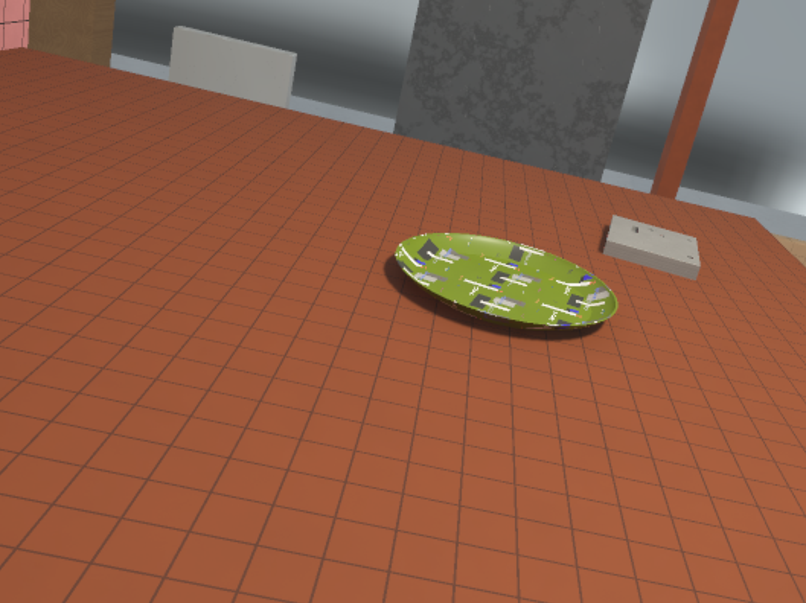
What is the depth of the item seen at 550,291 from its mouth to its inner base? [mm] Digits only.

10

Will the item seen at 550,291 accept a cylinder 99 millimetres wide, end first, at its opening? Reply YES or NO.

YES

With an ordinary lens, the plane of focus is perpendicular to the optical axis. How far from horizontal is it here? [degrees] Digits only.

67

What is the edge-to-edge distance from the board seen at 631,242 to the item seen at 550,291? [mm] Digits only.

94

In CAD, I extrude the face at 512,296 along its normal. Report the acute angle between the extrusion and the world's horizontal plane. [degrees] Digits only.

90

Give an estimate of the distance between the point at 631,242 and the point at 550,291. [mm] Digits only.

161

